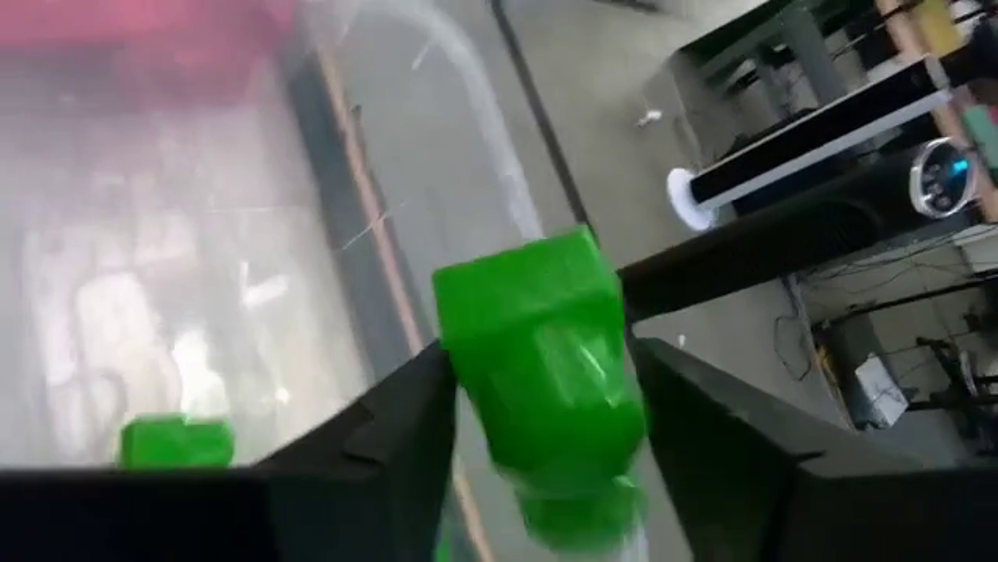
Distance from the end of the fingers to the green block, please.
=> about 0.019 metres
